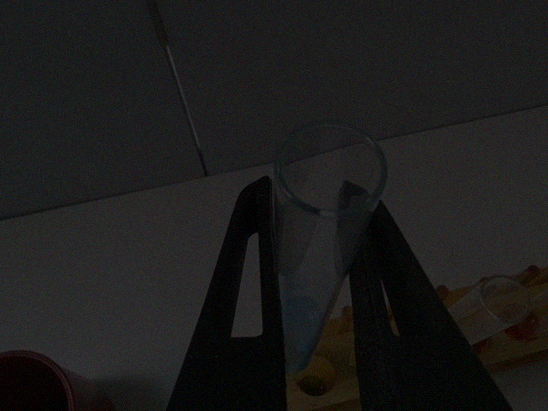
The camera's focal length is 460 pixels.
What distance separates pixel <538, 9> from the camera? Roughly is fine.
34 cm
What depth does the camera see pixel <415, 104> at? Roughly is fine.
40 cm
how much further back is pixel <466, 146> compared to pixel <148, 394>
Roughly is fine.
10 cm
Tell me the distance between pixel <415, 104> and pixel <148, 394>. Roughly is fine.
32 cm
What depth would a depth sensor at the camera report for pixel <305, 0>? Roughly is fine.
29 cm
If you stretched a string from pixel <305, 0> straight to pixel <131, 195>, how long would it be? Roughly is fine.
24 cm
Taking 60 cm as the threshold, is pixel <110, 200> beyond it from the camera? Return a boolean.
false
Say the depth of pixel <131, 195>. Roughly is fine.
43 cm
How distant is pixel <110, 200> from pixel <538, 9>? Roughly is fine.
38 cm
